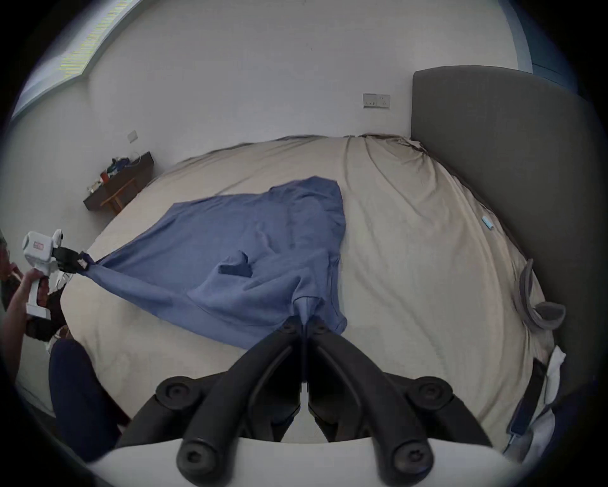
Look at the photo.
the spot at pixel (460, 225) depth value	35.9 cm
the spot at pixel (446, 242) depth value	33.2 cm
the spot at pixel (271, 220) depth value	40.4 cm
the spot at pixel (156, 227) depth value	47.4 cm
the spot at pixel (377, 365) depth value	20.1 cm
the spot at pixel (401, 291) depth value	27.5 cm
